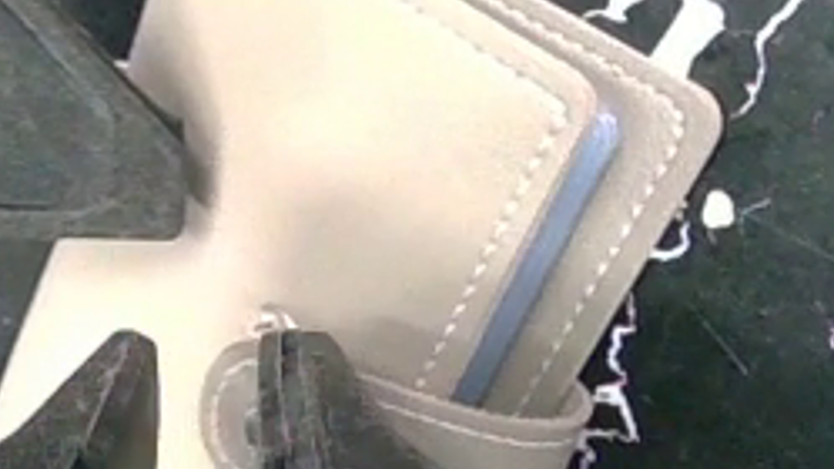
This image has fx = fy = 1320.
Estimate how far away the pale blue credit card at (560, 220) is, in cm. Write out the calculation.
Physical span ≈ 4.0 cm
Edges: (466, 404), (613, 118)
Span in the image = √((613 - 466)² + (404 - 118)²) = 322 px
Depth = focal length × physical span / span in the image = 1320 × 4.0 / 322 = 16.4 cm
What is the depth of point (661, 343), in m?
0.170
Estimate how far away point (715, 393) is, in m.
0.167
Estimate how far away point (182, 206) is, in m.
0.177
